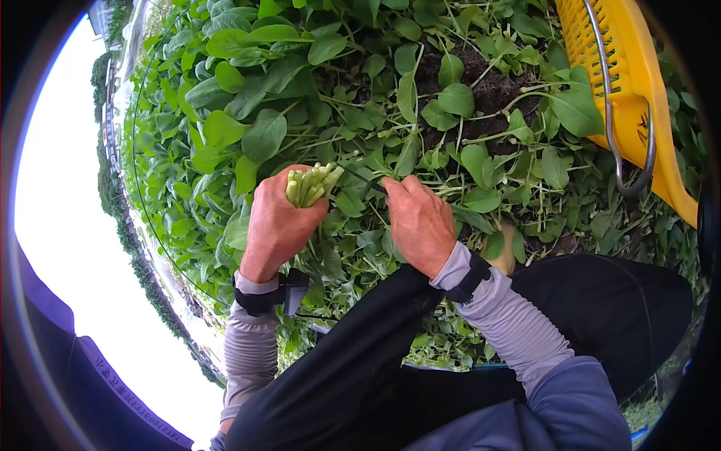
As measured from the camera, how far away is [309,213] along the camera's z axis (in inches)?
10.42

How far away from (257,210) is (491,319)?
0.317 m

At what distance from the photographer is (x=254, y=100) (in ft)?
0.911

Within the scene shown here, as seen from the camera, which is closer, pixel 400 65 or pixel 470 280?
pixel 470 280

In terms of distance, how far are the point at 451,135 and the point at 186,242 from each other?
0.738 m

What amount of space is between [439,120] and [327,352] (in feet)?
1.130

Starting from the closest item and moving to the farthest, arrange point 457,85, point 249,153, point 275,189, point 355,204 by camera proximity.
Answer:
point 275,189 < point 457,85 < point 249,153 < point 355,204

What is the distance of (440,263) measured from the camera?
26.6 centimetres

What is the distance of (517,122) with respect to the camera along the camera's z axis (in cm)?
22.4

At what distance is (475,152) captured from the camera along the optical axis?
0.308 m

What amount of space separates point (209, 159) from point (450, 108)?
1.252 ft

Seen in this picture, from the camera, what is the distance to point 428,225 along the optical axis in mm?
274

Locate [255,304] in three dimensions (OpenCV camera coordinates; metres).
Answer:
(-0.135, 0.098, 0.251)

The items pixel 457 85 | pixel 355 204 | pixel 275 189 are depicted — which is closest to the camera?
pixel 275 189

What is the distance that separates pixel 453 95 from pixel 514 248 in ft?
1.058

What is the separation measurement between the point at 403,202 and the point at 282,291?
0.193 meters

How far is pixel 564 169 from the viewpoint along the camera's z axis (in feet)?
0.857

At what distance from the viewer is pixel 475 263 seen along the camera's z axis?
271 mm

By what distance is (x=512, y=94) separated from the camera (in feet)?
0.826

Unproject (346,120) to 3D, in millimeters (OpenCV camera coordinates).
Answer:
(-33, -191, 387)

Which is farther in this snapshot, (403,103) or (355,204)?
(355,204)

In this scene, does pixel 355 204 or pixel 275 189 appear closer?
pixel 275 189

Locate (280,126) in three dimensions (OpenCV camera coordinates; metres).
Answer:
(-0.123, -0.144, 0.299)
